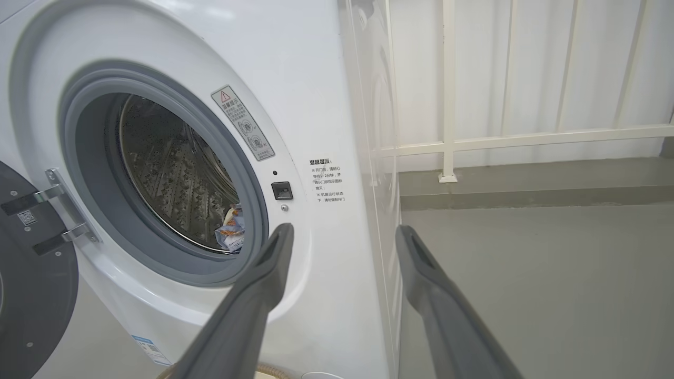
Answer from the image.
Subtracting the depth of the spot at pixel 196,38 from that of the spot at pixel 509,163 gives thirty-three inches.
The 3D distance between the spot at pixel 531,339 and the spot at pixel 247,28 comes to twenty-eight inches.
Going straight from the spot at pixel 558,344 to the spot at pixel 509,163 covers thirty inches.
